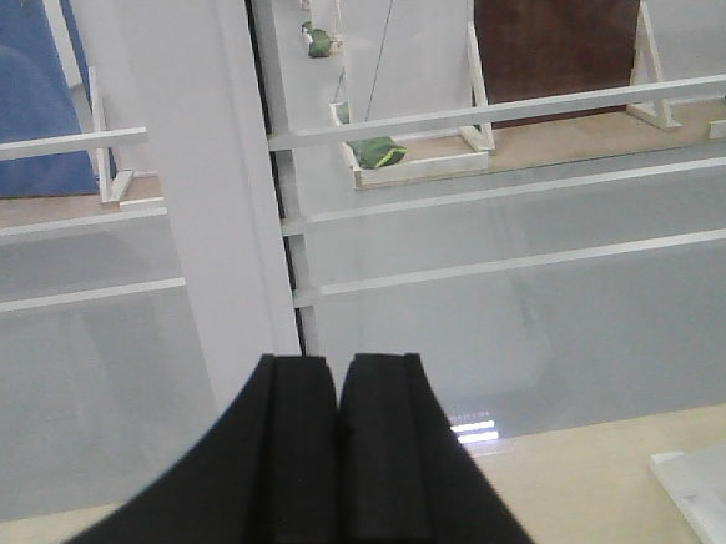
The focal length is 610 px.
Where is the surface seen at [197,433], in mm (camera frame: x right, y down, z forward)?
(-151, 147, 570)

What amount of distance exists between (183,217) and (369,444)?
37.1 centimetres

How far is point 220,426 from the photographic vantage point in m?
0.094

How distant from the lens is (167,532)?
2.80 inches

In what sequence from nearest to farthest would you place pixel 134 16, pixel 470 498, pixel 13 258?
pixel 470 498 → pixel 134 16 → pixel 13 258

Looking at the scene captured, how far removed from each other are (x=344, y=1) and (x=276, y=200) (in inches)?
5.72

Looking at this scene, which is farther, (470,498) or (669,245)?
(669,245)

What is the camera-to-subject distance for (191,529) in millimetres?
71

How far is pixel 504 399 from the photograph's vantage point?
0.592 m

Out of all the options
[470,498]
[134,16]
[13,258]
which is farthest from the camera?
[13,258]

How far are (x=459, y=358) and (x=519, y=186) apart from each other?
169 mm

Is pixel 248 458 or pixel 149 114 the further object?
pixel 149 114

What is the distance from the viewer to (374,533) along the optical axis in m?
0.075

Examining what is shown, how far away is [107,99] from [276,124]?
132mm

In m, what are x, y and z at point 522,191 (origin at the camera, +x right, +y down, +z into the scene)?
(0.121, -0.061, 0.470)

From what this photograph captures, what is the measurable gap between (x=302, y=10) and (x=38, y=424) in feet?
1.401

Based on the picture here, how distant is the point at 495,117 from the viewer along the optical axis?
434mm

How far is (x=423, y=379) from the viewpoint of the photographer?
11.0 centimetres

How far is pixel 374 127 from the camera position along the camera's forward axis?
0.432 meters

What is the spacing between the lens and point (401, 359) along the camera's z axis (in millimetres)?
110

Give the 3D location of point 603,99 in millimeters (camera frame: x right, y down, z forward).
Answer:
(168, -122, 435)

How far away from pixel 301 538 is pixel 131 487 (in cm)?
60.6

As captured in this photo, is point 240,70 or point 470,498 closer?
point 470,498
